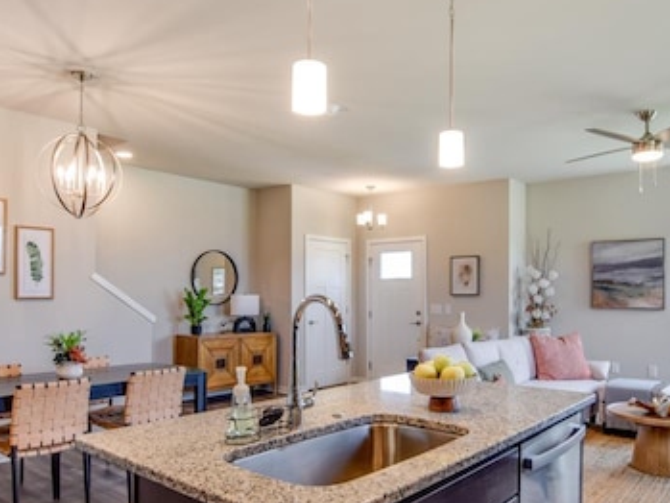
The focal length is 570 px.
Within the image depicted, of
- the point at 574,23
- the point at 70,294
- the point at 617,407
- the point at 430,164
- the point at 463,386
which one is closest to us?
the point at 463,386

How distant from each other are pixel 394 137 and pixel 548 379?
9.19ft

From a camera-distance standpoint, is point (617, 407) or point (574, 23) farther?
point (617, 407)

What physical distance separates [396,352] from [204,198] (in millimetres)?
3237

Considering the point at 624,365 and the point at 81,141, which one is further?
the point at 624,365

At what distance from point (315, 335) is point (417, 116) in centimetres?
375

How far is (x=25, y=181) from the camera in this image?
4626mm

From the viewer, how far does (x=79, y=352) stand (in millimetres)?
3728

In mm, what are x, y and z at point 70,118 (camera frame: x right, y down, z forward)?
(-2115, -1056, 4774)

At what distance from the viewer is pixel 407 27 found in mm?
3107

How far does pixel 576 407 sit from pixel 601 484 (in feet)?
6.42

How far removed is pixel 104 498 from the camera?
11.7 ft

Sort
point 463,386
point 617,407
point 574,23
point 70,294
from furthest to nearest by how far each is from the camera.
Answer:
point 70,294, point 617,407, point 574,23, point 463,386

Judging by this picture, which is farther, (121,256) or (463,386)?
(121,256)

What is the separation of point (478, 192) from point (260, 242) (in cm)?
294

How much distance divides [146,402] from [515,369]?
3282 millimetres

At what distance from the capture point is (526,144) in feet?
17.5

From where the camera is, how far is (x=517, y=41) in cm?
322

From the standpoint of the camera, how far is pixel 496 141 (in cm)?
524

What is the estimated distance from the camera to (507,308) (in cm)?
676

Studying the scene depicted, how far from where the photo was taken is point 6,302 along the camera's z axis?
4458mm

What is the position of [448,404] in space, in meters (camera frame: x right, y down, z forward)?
(0.42, 0.56, 2.03)

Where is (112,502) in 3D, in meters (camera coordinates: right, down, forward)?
(-1.38, 1.56, 3.52)
